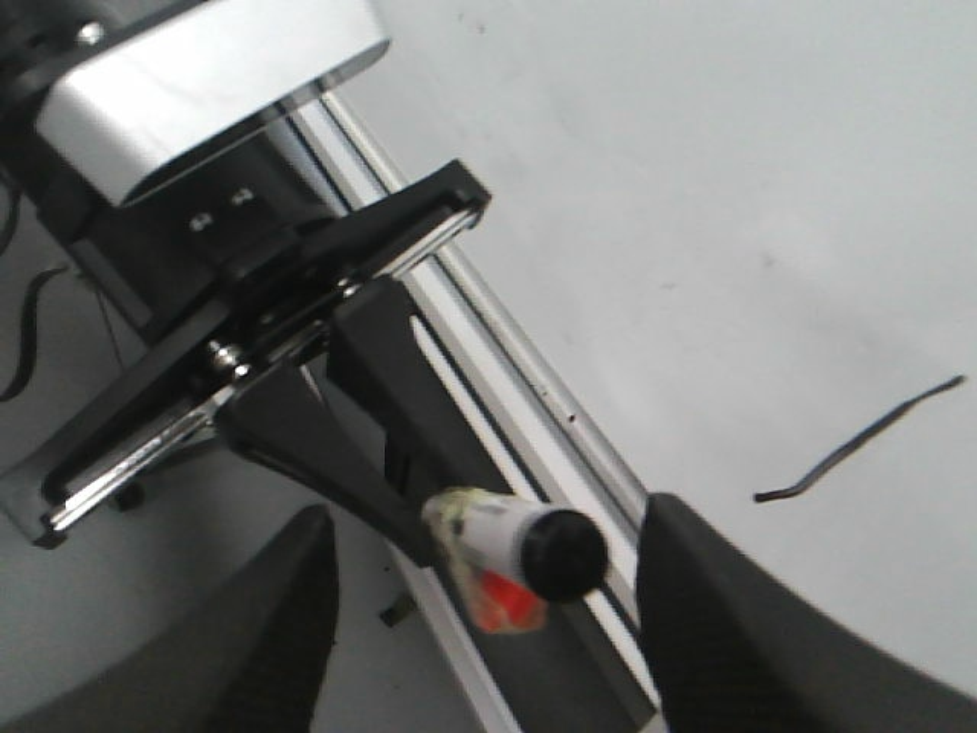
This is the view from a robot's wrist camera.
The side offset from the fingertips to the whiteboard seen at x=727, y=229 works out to 7cm right.
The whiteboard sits 24cm from the camera.
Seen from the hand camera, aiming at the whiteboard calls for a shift up.
